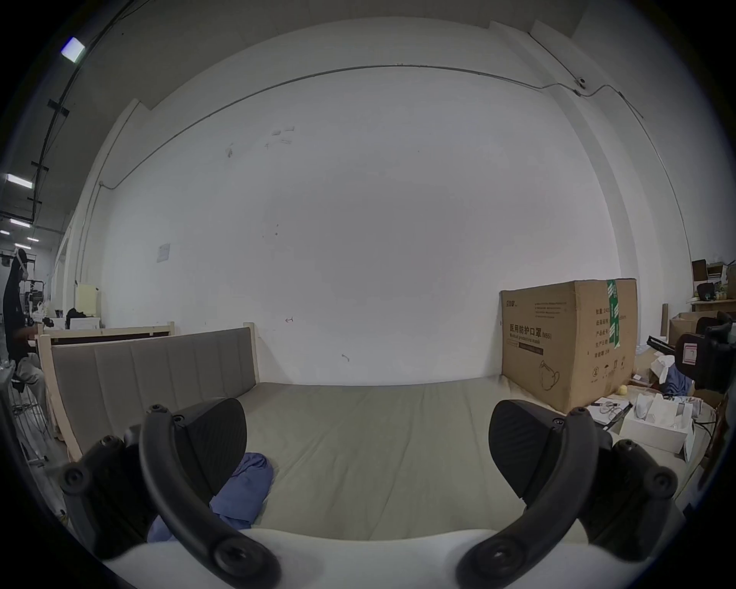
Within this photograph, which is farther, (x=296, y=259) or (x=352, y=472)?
(x=296, y=259)

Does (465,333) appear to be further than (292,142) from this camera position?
No

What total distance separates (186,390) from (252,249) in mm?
953

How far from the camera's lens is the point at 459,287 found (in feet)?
3.825

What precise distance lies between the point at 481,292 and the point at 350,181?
1.039 m

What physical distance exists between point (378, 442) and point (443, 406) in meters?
0.359

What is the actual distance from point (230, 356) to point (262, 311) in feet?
1.201

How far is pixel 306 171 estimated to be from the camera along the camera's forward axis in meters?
1.285

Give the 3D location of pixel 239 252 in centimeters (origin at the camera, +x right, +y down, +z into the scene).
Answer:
(-87.1, -29.3, 129.4)

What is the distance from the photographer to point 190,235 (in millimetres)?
1340

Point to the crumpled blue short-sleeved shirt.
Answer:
(242, 491)

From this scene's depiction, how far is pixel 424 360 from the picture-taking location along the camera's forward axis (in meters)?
1.161

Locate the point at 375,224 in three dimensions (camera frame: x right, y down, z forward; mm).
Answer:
(38, -415, 1225)

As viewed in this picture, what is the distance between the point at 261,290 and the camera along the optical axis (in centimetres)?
126.4

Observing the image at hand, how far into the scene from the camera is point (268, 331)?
1.246 meters

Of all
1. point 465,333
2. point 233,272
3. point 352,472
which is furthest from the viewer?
point 233,272

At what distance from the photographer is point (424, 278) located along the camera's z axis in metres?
1.186

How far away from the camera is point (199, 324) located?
129.0 centimetres
